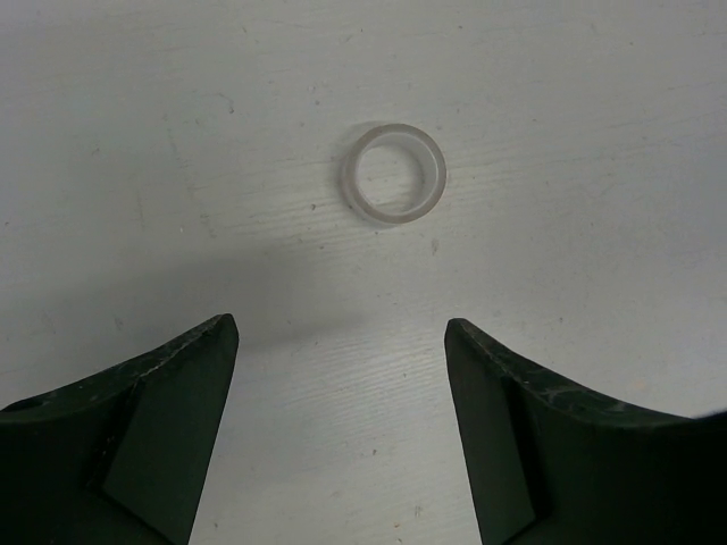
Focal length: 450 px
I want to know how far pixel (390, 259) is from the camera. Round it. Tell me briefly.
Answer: In camera coordinates, pixel (390, 259) has a depth of 24 cm.
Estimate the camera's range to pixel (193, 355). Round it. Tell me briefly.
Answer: The distance between the lens and pixel (193, 355) is 11 cm.
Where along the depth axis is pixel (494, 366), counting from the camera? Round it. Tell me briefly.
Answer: The picture puts pixel (494, 366) at a depth of 10 cm.
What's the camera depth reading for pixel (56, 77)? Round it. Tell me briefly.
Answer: Pixel (56, 77) has a depth from the camera of 21 cm.
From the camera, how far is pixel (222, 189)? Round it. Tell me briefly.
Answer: The distance from the camera to pixel (222, 189) is 22 cm.
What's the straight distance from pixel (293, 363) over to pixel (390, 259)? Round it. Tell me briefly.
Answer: The Euclidean distance from pixel (293, 363) to pixel (390, 259) measures 8 cm.
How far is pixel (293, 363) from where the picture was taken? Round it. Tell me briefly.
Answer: The distance between the lens and pixel (293, 363) is 24 cm.
